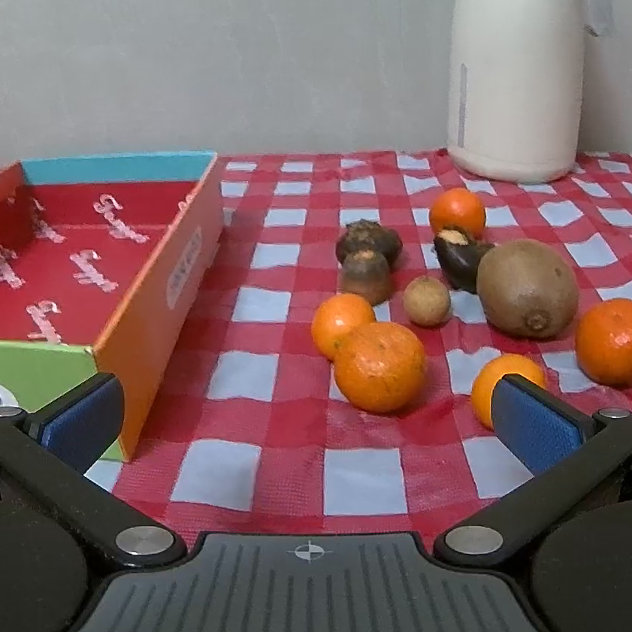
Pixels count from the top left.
**Question:** Compute the depth of the brown kiwi in camera coordinates. I need it in centimetres. A rough figure will do. Tell me briefly.
**Answer:** Somewhere near 26 centimeters.

**Question:** what is distance of the cream thermos jug to the camera
I need it in centimetres. A rough figure will do. Tell me briefly.
**Answer:** About 43 centimeters.

**Question:** What's the range from the camera to the largest orange, in centimetres? A rough figure will do. Tell me briefly.
**Answer:** 22 centimeters.

**Question:** So how far away from us is the shallow cardboard box in this picture, in centimetres? A rough figure will do. Answer in a sentence.
**Answer:** That's 19 centimeters.

**Question:** Which is the more distant of the tan longan and the red checked tablecloth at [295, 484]? Answer in a sentence.
**Answer:** The tan longan sits farther back.

